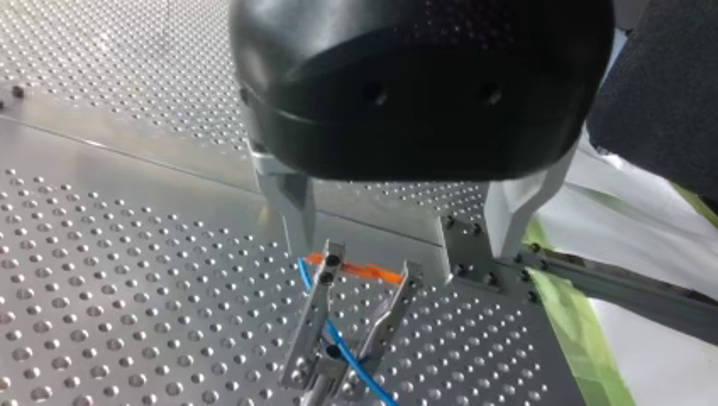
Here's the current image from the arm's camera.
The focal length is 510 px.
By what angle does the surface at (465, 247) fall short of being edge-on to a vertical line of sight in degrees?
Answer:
87
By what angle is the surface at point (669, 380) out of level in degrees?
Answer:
1
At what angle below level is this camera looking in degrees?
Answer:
30
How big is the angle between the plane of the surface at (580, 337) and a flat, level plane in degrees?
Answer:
6
